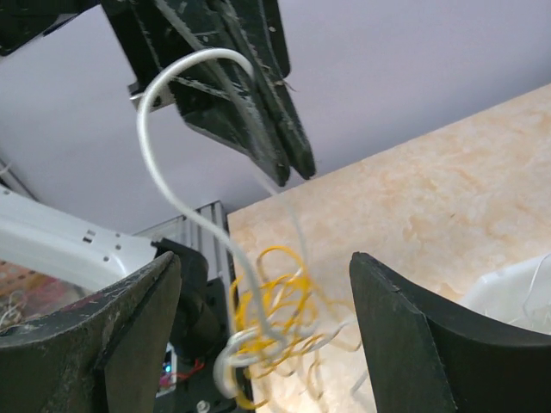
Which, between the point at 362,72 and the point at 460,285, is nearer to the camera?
the point at 460,285

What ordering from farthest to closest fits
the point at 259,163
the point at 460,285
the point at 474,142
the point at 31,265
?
the point at 474,142 → the point at 460,285 → the point at 31,265 → the point at 259,163

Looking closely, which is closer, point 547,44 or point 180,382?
point 180,382

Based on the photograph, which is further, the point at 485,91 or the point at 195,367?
the point at 485,91

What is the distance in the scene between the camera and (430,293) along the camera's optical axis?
0.328 ft

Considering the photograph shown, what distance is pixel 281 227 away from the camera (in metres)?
0.608

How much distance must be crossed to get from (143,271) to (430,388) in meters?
0.087

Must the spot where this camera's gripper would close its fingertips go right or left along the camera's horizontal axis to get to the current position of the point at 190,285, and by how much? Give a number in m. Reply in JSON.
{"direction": "left", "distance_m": 0.087}

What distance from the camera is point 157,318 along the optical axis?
11.6 centimetres

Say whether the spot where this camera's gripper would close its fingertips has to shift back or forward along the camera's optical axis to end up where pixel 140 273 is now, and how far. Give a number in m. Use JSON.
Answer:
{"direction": "back", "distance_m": 0.031}

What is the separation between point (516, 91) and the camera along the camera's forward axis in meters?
0.712

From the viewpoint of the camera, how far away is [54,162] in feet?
2.057

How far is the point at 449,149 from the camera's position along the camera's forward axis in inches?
24.17

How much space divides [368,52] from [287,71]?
1.655 feet

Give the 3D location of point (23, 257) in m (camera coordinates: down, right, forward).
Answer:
(0.049, -0.240, 0.352)

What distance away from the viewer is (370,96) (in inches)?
26.28

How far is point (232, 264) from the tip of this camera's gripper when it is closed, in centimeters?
45.5

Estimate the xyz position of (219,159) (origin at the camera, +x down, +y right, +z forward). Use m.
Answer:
(-0.086, -0.103, 0.684)

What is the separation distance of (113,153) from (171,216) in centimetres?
16.2

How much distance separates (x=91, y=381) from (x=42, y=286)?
28.93 inches

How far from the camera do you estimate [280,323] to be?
18.35 inches

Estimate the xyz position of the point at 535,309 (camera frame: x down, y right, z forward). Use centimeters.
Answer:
(9.7, 24.7, 34.7)

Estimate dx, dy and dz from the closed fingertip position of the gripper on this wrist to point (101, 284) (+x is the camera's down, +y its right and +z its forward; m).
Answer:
(0.056, -0.171, 0.221)

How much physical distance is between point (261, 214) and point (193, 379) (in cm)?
29.9

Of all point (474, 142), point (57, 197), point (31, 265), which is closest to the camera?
point (31, 265)

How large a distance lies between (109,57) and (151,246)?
0.330 m

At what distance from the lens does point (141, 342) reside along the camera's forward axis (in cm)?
10.2
